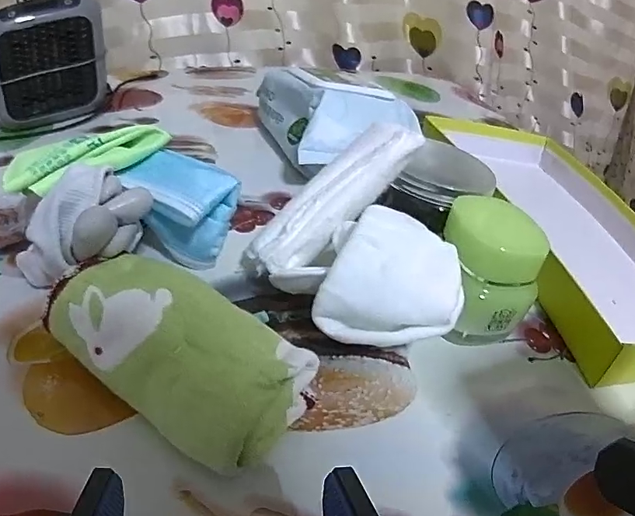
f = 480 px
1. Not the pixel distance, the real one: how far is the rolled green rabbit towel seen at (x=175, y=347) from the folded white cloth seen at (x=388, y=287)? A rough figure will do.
9 centimeters
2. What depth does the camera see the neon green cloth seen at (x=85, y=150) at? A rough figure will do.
23 centimeters
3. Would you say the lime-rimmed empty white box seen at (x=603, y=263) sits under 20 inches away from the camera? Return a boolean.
True
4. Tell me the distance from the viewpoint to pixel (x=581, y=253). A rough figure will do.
34 centimeters
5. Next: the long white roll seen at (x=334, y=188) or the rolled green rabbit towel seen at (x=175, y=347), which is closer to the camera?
The rolled green rabbit towel
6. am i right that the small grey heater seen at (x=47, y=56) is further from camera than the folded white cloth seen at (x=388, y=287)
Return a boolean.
True
